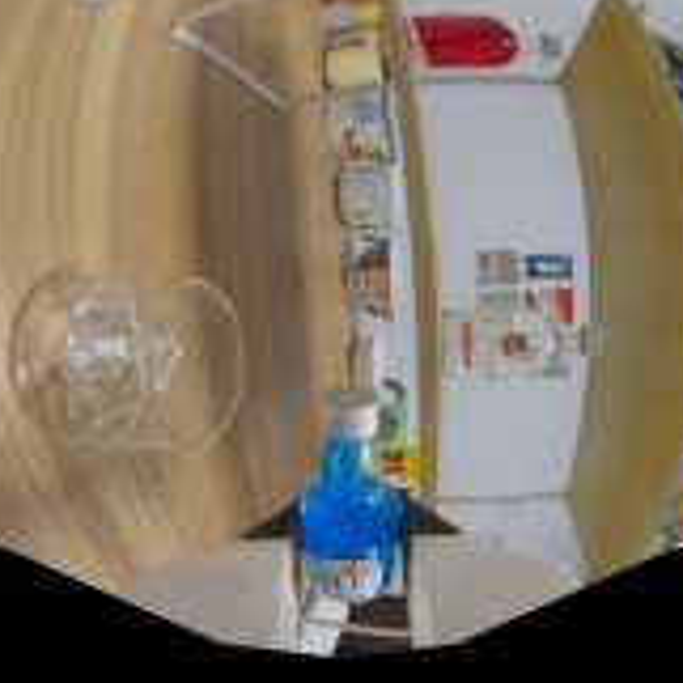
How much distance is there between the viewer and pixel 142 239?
0.618 feet

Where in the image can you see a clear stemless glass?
[125, 358]

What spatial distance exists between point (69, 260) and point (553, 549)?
3076 millimetres

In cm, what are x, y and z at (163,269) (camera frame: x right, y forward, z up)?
(-11.0, 20.8, 4.4)

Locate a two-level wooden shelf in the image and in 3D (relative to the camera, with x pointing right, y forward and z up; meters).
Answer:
(596, 252), at (0.244, 0.286, 0.082)

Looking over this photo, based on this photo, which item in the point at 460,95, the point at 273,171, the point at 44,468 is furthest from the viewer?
the point at 460,95

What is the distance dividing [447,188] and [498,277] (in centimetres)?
55.3

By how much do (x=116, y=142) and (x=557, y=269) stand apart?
2078mm

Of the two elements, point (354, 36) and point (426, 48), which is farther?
point (354, 36)

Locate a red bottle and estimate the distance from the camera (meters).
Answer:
(464, 44), 0.148 meters

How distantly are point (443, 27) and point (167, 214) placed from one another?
20.5cm

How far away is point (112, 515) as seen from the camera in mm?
155

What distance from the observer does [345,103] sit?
506 mm

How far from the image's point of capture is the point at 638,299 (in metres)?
0.21

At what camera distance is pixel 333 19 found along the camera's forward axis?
1.655ft

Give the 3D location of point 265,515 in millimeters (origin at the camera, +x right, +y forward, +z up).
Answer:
(-73, 327, -170)

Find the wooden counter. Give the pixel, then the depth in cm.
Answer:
(57, 146), 11.7 cm

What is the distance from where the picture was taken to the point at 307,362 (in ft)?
1.47

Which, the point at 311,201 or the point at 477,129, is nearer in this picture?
the point at 311,201

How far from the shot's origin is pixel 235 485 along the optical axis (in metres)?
0.28

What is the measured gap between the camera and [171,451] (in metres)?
0.21
